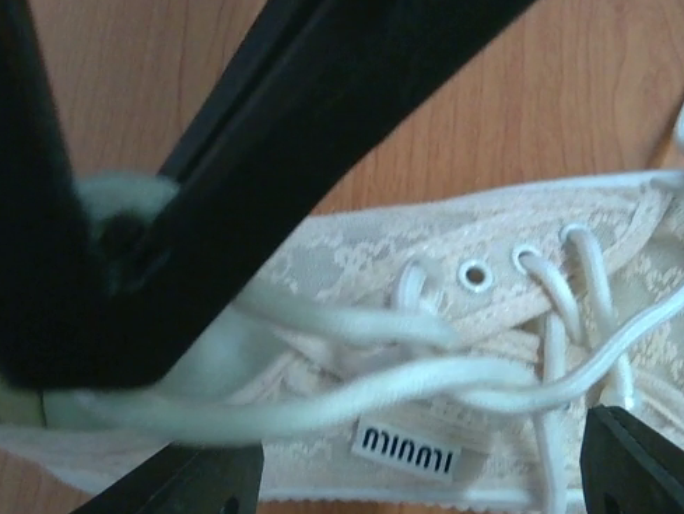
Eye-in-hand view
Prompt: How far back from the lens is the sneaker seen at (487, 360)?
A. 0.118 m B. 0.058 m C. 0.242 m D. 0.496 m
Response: A. 0.118 m

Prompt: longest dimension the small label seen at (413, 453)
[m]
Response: 0.025 m

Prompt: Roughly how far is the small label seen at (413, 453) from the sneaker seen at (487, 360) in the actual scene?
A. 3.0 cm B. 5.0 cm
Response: A. 3.0 cm

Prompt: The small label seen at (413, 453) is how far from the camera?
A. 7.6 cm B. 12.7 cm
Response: B. 12.7 cm

